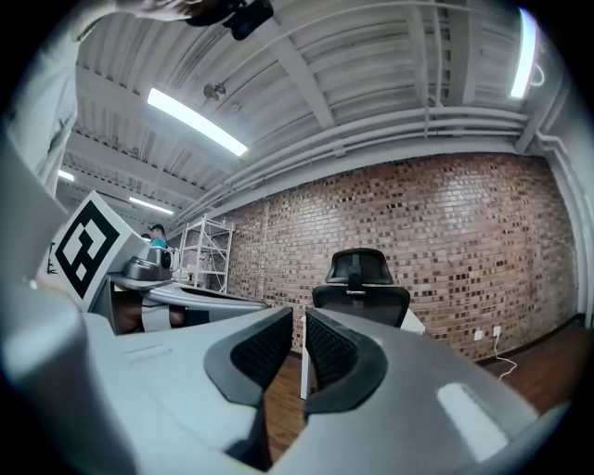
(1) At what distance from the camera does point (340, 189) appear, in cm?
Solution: It's 162.8 cm away.
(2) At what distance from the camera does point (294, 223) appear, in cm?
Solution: It's 185.9 cm away.
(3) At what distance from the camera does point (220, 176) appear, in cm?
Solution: It's 253.0 cm away.
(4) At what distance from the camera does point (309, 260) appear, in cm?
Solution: It's 163.4 cm away.
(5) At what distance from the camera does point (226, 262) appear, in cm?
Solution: It's 236.9 cm away.
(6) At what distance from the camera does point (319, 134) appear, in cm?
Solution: It's 132.4 cm away.
